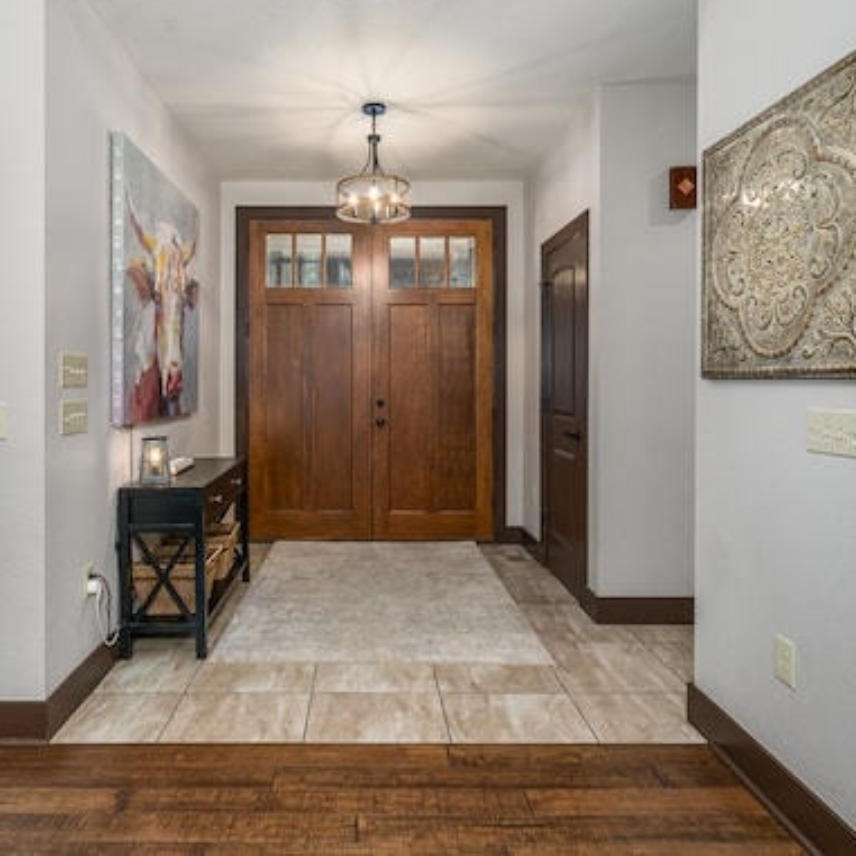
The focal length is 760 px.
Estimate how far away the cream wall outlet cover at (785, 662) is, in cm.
208.6
